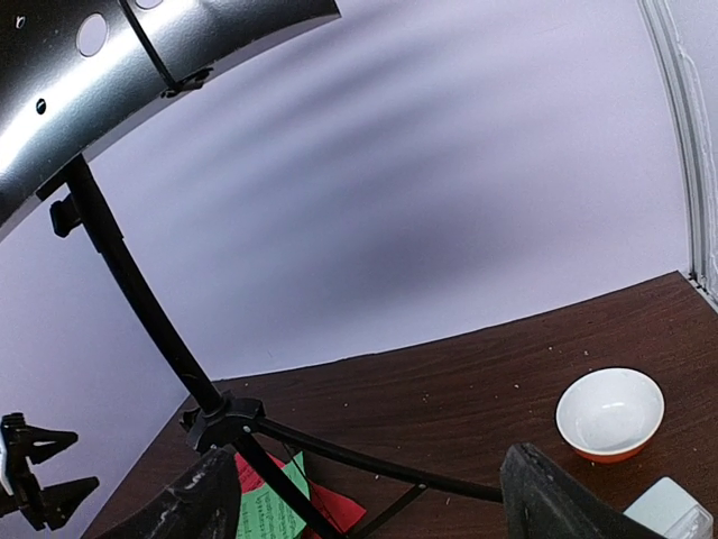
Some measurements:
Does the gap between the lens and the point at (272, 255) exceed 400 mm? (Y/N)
Y
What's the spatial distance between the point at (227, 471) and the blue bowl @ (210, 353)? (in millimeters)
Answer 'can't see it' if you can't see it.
can't see it
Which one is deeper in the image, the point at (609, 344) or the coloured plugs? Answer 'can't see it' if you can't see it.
can't see it
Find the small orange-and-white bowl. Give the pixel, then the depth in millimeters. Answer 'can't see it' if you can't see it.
(609, 413), 344 mm
